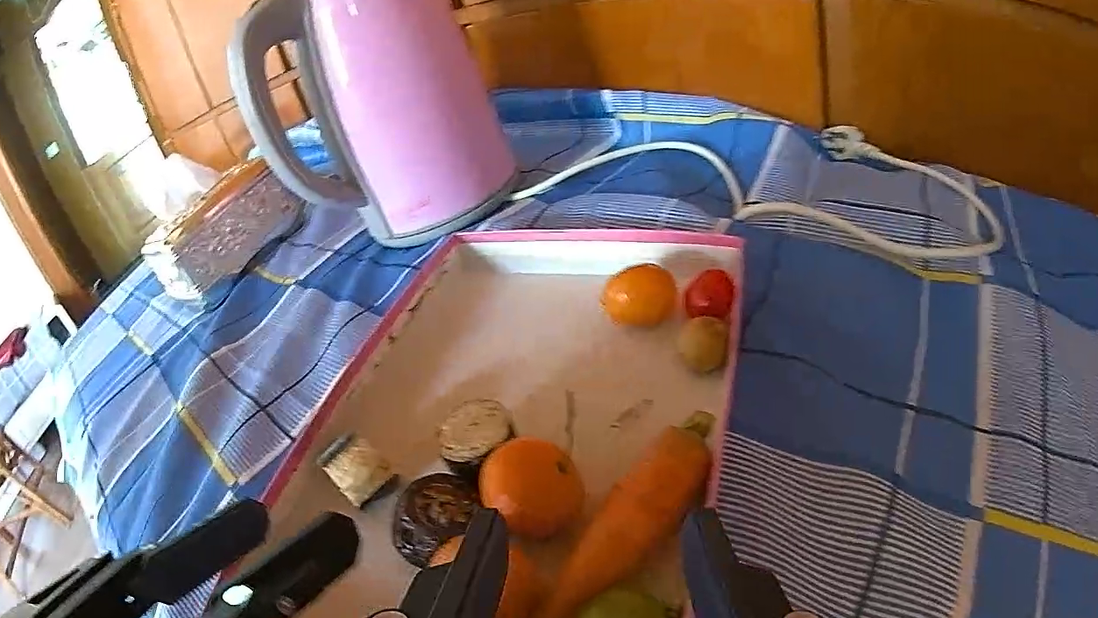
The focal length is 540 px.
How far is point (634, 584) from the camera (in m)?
0.18
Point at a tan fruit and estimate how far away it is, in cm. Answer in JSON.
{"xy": [704, 342], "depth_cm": 24.7}
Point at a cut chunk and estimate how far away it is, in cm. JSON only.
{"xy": [356, 467], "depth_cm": 21.6}
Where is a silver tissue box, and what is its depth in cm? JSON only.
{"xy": [229, 230], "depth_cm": 45.6}
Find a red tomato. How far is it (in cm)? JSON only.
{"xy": [708, 292], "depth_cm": 26.1}
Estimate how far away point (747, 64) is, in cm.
39.4
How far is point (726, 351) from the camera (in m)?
0.25
